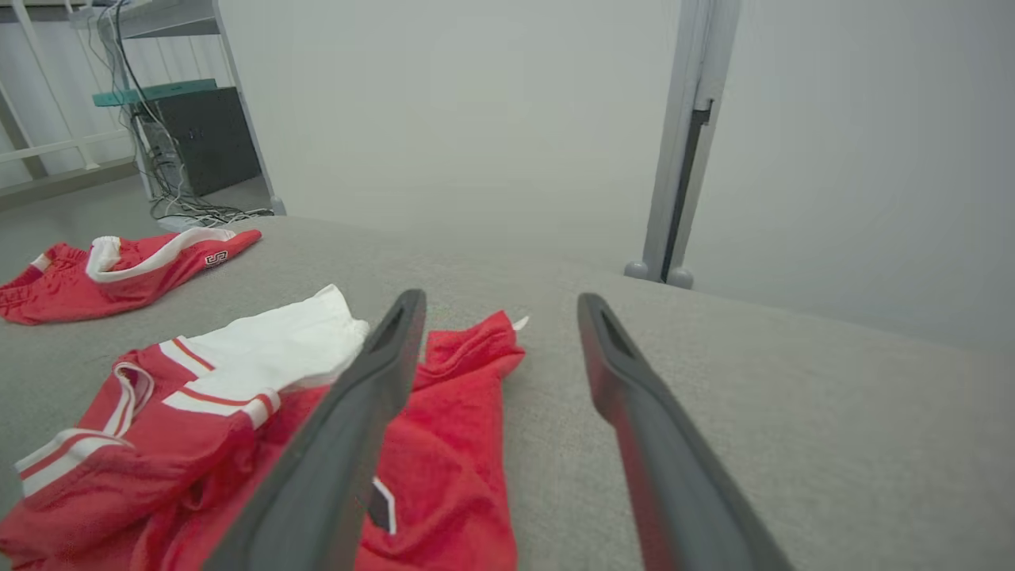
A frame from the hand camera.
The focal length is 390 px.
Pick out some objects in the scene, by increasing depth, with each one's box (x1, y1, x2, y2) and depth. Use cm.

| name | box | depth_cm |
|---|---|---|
| red garment | [0, 312, 524, 570] | 15.0 |
| red and white shirt | [355, 312, 525, 571] | 15.8 |
| red and white shirt | [0, 286, 369, 569] | 17.6 |
| red garment | [0, 228, 261, 324] | 41.3 |
| white partition panel | [684, 0, 1015, 351] | 47.1 |
| white partition panel | [219, 0, 679, 273] | 63.4 |
| teal box | [93, 79, 217, 107] | 147.9 |
| black computer case | [148, 87, 261, 196] | 179.1 |

